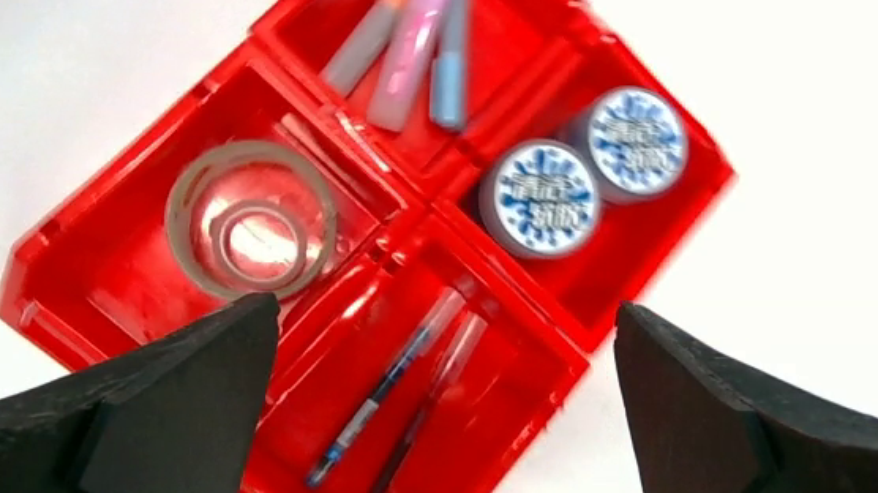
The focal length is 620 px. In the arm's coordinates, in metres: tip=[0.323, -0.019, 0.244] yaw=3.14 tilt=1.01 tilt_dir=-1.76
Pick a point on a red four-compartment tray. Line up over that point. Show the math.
Red four-compartment tray: pixel (60, 272)
Going straight down, the gripper lands at: (364, 309)
Gap right in the image ≈ -0.141 m
Gap up in the image ≈ 0.017 m
Image right, in the arm's axes = (cos(yaw), sin(yaw)) = (cos(3.14), sin(3.14)) = (-1.000, 0.002)
Image up, in the arm's axes = (-sin(yaw), cos(yaw)) = (-0.002, -1.000)
Move = gap right × image right + gap up × image up = -0.141 × (-1.000, 0.002) + 0.017 × (-0.002, -1.000) = (0.141, -0.017) m
New position = tip + move = (0.323, -0.019) + (0.141, -0.017) = (0.464, -0.036) m
Distance to move = √(0.141² + (-0.017)²) = 0.142 m
Lined up to begin with (within 0.02 m)? 0.142 ≥ 0.02, so no
